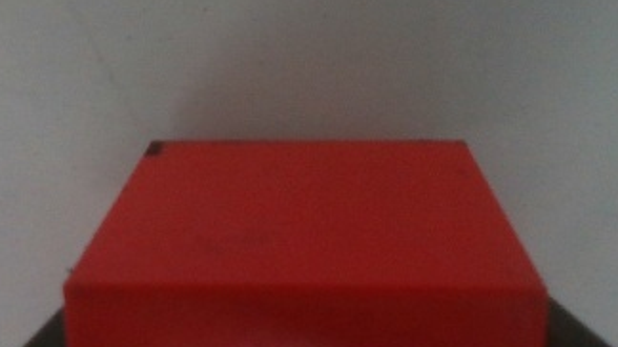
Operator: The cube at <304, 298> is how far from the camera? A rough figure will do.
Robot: About 9 cm
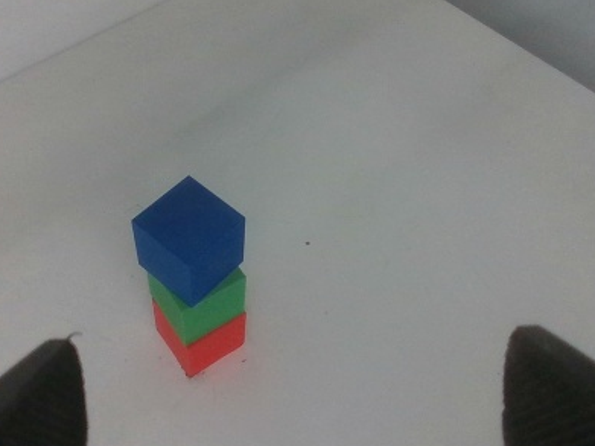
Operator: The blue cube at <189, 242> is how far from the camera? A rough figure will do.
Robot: About 41 cm
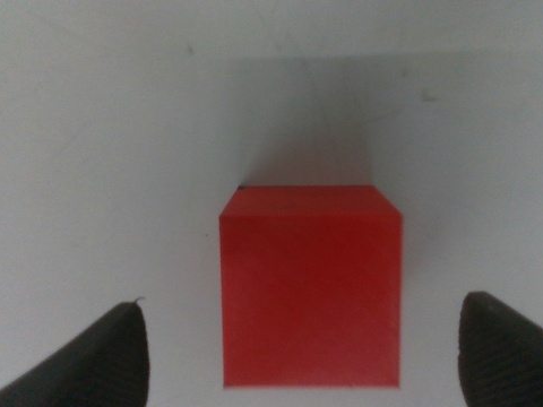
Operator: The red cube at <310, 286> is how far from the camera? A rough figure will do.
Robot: About 12 cm
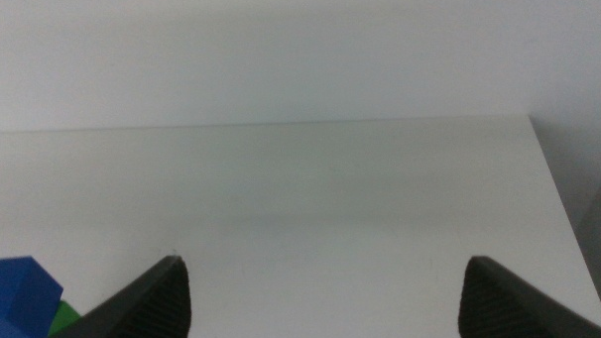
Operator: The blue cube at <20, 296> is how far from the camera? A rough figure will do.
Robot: About 32 cm
